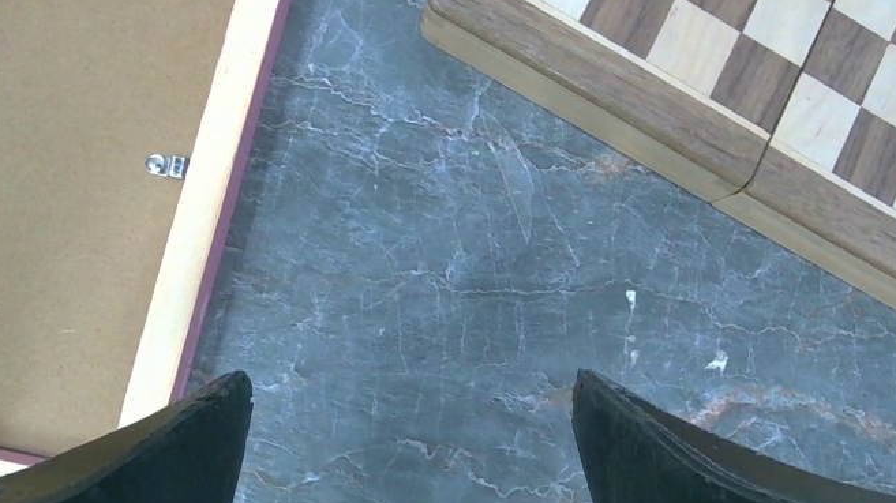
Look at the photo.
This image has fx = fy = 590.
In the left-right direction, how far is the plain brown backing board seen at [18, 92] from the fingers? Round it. 14 cm to the left
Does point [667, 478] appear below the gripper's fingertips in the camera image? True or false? true
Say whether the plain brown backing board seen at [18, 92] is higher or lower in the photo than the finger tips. higher
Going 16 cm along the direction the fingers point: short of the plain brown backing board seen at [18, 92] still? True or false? false
